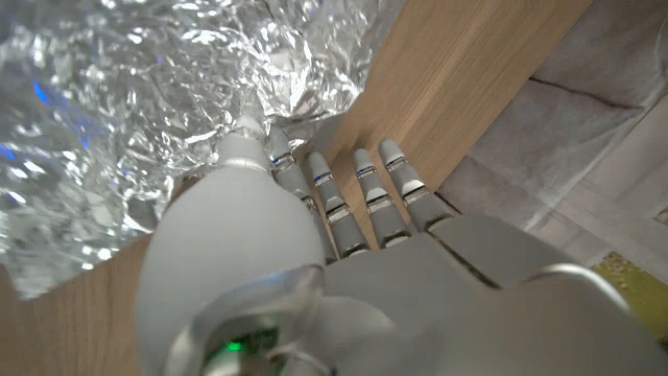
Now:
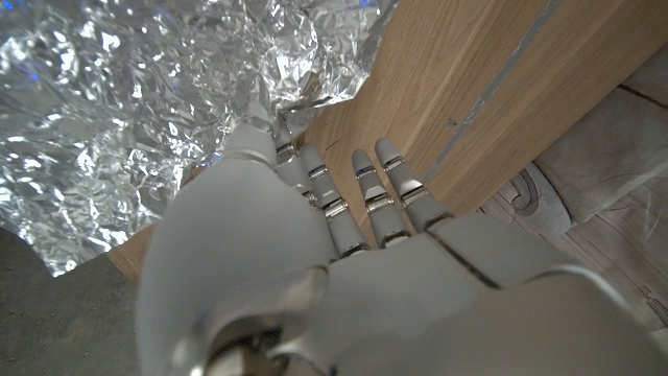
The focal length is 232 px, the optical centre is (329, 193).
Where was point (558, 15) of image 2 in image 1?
[347, 130]
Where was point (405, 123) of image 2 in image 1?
[143, 260]
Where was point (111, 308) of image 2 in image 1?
out of view
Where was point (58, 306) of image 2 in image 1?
out of view
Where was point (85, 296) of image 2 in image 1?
out of view
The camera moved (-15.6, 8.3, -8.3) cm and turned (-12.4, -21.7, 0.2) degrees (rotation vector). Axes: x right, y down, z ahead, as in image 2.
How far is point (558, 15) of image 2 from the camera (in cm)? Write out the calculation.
Same point in image 1: (347, 130)
Lens distortion: small, but non-square pixels can throw off triangulation
Estimated depth: about 24.2 cm
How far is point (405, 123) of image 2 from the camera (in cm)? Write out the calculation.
Same point in image 1: (143, 260)
Lens distortion: small
Without the rotation = (143, 260) rotated by (12.4, 21.7, -0.2) degrees = (262, 201)
Parallax in x = 262 - 405 = -143 px
Pixels from centre = 262 - 329 = -67 px
Depth = (focal length * move right - pixels from centre * move ahead) / parallax = (232 * (-15.6) - (-67) * (-8.3)) / (-143) = (-3619.2 - 556.1) / (-143) = -4175.3 / (-143) = 29.2 cm
